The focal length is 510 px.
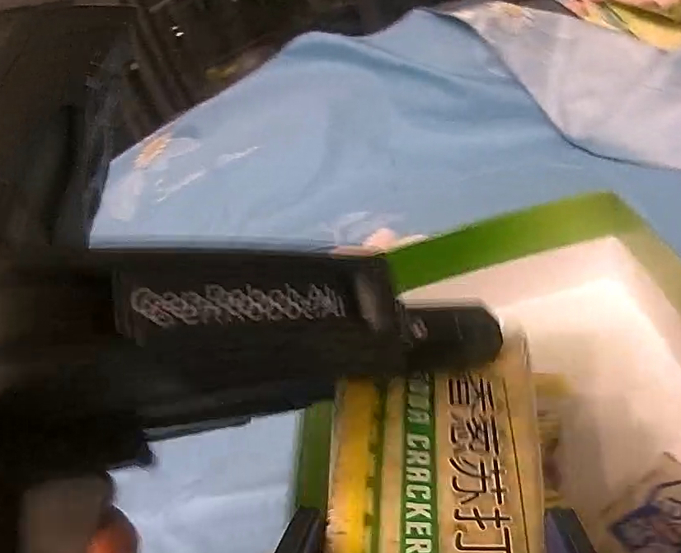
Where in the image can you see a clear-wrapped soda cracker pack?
(440, 525)

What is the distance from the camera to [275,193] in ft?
2.211

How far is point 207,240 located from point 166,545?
1.546ft

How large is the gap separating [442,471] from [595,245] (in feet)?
0.832

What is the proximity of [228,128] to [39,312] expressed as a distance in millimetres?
696

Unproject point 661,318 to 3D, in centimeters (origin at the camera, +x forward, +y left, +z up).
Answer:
(25.0, -18.3, -1.7)

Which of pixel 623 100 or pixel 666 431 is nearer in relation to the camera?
pixel 666 431

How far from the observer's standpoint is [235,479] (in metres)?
0.318

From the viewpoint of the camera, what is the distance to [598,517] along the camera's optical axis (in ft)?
0.602

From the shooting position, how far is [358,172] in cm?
64.3

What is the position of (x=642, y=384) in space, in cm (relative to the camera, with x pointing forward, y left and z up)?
(23.6, -16.3, -5.4)

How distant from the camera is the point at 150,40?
1.180 m

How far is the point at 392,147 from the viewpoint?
0.638 m

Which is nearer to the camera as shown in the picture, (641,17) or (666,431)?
(666,431)

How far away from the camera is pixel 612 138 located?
1.537 feet

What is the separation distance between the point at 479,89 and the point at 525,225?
13.42 inches

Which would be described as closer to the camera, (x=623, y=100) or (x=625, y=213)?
(x=625, y=213)

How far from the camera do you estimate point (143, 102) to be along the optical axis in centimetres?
125.6
